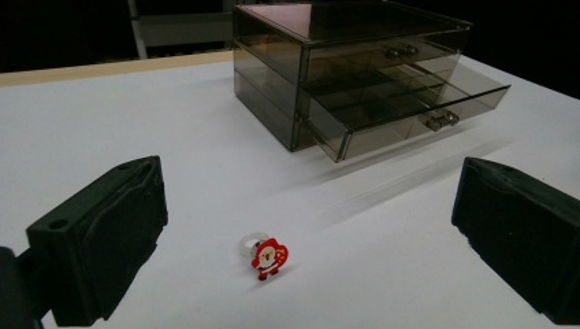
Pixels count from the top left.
Please work out how wide the small red Santa charm at pixel x=271, y=257 is. Tell me briefly. -> About 2.4 cm, judging by the image.
